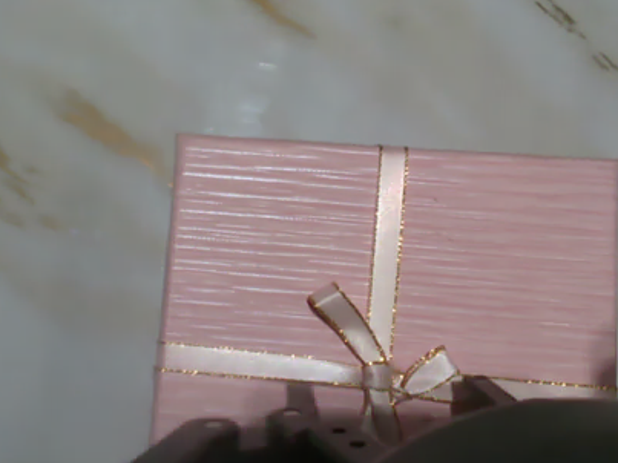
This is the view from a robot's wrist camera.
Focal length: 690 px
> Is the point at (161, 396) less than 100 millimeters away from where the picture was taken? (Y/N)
N
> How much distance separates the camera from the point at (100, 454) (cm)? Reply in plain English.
The point at (100, 454) sits 28.9 centimeters from the camera.
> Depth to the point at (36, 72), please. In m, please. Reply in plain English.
The point at (36, 72) appears at a camera distance of 0.306 meters.
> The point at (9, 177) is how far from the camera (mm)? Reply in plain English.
Seen from the camera, the point at (9, 177) lies at a depth of 299 millimeters.
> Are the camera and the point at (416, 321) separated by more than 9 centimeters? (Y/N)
Y
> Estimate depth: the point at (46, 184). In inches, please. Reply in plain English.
The z-distance from the camera to the point at (46, 184) is 11.8 inches.
